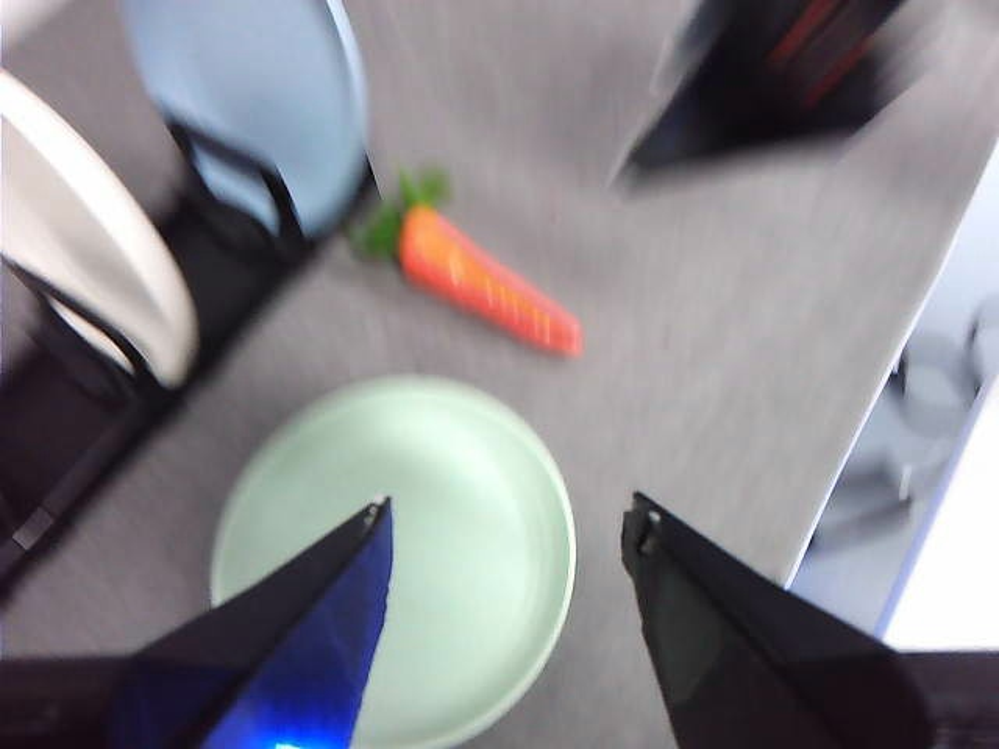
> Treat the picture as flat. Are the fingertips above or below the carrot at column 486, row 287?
below
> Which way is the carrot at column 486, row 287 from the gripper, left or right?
left
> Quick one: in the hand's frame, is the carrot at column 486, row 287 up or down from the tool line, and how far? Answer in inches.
1.3in down
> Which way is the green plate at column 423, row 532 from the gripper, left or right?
left
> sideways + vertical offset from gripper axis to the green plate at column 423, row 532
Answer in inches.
2.0in left, 6.0in down
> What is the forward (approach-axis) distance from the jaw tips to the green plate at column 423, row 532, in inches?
9.5in
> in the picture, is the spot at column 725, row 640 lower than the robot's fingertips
yes
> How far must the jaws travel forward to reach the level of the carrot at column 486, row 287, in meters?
0.327m
